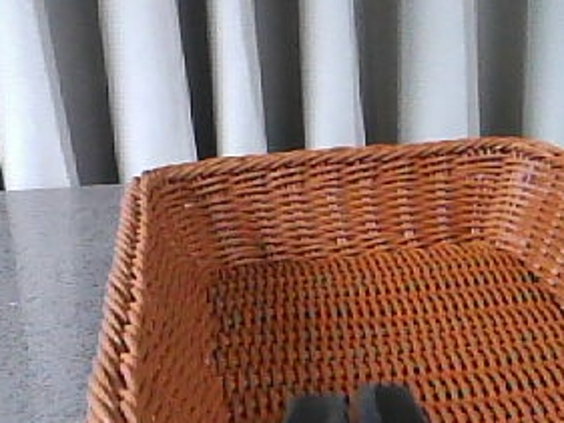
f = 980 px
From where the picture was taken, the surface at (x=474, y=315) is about 18.2 in away.
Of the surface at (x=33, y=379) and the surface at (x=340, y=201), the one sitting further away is the surface at (x=340, y=201).
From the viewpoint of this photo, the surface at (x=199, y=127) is 31.2 in away.
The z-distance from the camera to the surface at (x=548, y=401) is 15.0 in.
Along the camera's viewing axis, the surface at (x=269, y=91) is 30.4 in out.
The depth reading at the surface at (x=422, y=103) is 30.5 in.
